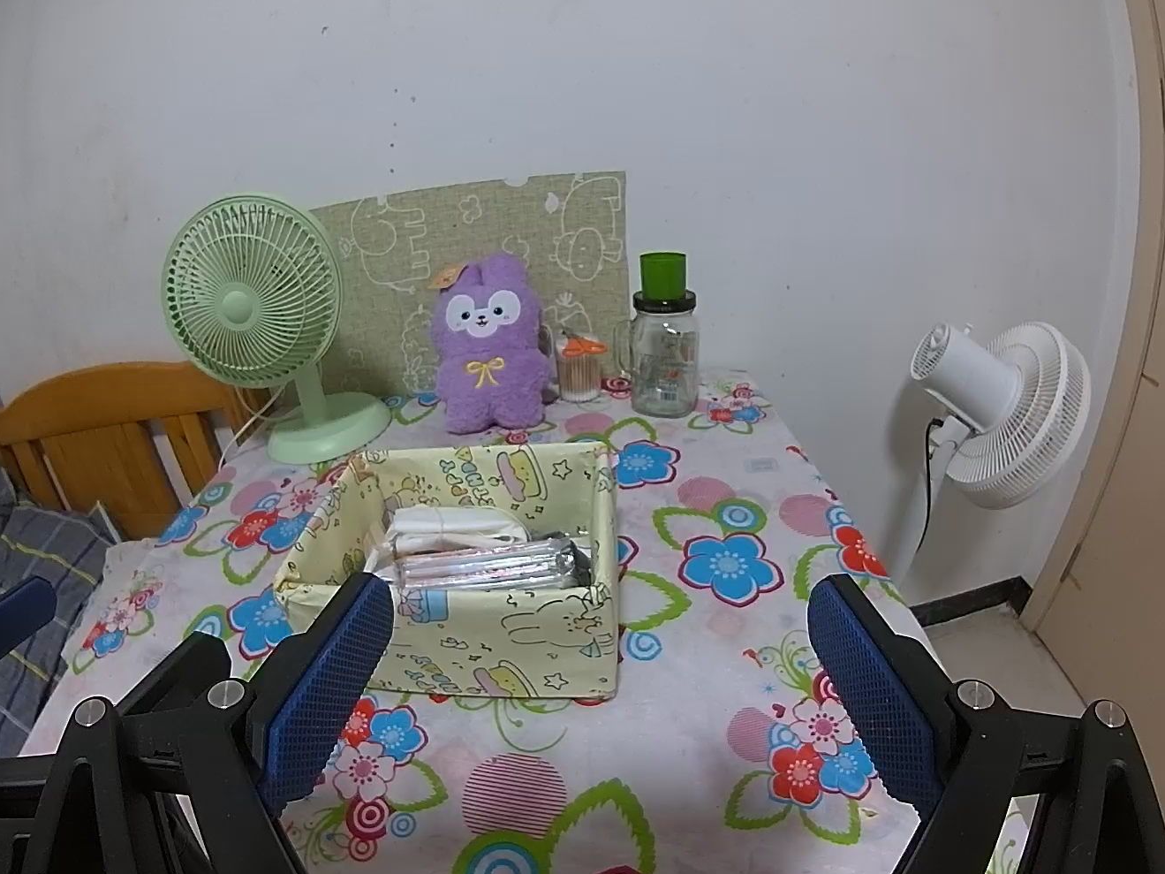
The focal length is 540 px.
If this image were mirrored top-to-bottom, would the purple plush located at [493, 376] then be to the right or left of the white floor fan located at [1017, 395]?
(1) left
(2) right
=> 1
If I exchange the positions of the white floor fan located at [1017, 395] and the purple plush located at [493, 376], which way does the purple plush located at [493, 376] travel in this photo, right or left?
(1) left
(2) right
=> 2
